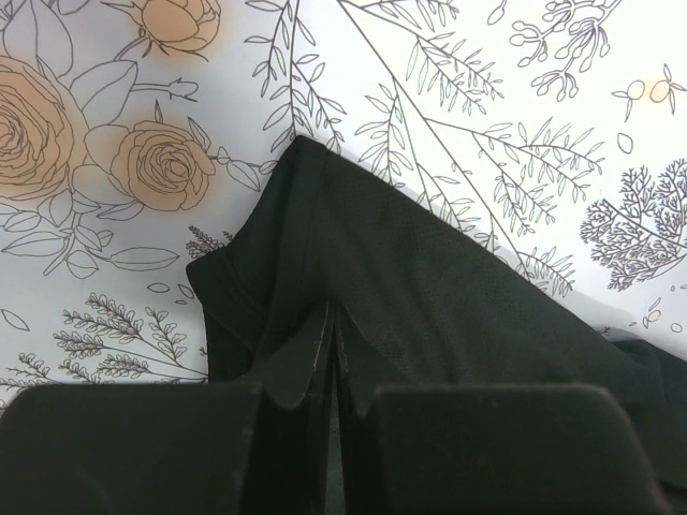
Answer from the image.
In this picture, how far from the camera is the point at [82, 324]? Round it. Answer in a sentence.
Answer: Looking through the camera, the point at [82, 324] is about 14 cm away.
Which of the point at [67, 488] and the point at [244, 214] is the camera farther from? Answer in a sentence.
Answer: Between the point at [67, 488] and the point at [244, 214], the object deeper in the scene is the point at [244, 214].
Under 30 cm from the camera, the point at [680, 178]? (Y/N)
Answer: Y.
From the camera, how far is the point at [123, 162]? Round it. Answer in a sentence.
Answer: Relative to the camera, the point at [123, 162] sits at a depth of 12 cm.
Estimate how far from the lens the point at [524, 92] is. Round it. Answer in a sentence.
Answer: In camera coordinates, the point at [524, 92] has a depth of 13 cm.
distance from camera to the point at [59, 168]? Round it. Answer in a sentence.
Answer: Along the camera's viewing axis, the point at [59, 168] is 12 cm out.
